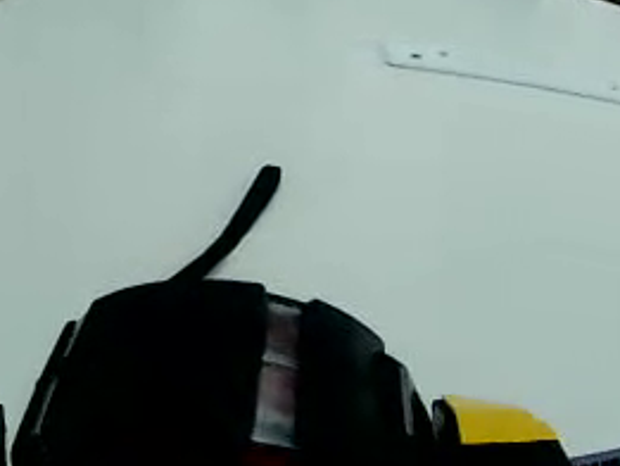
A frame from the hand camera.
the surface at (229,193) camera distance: 0.25 m
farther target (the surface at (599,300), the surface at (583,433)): The surface at (599,300)
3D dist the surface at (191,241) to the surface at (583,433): 0.18 m
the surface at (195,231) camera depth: 0.22 m
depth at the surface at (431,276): 0.22 m
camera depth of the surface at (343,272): 0.22 m
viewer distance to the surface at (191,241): 0.22 m
